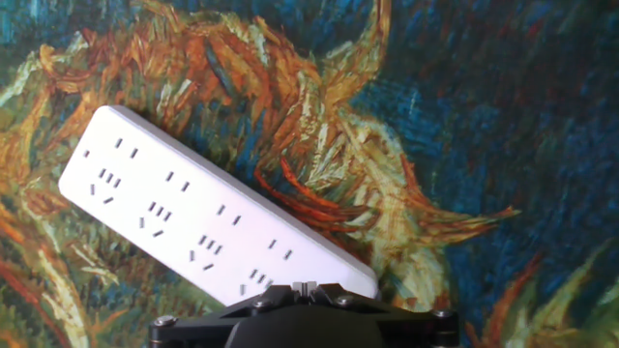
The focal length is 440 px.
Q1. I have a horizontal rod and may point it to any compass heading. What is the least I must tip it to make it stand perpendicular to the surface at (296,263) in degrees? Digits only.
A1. 88

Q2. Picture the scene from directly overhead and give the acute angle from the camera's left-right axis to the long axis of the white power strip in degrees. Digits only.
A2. 32

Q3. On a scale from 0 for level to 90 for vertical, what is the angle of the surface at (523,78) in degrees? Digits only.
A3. 0

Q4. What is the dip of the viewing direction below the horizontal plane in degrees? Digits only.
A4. 79

